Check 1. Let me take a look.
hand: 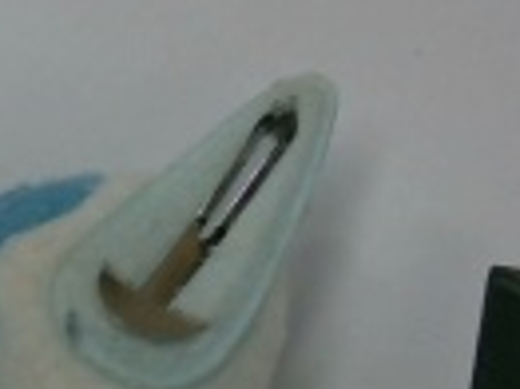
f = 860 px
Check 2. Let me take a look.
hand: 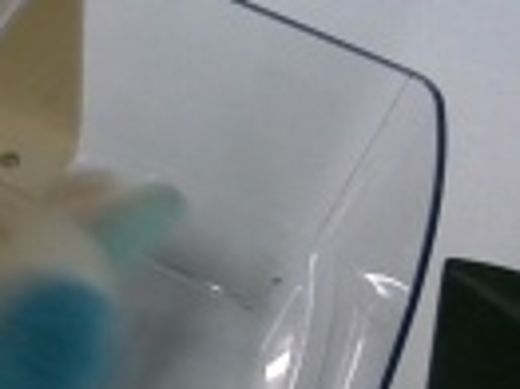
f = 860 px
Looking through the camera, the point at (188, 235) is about 230 mm away.
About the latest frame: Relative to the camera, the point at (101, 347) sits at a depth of 212 mm.
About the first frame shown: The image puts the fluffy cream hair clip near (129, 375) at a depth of 116 mm.
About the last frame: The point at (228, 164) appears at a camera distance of 226 mm.
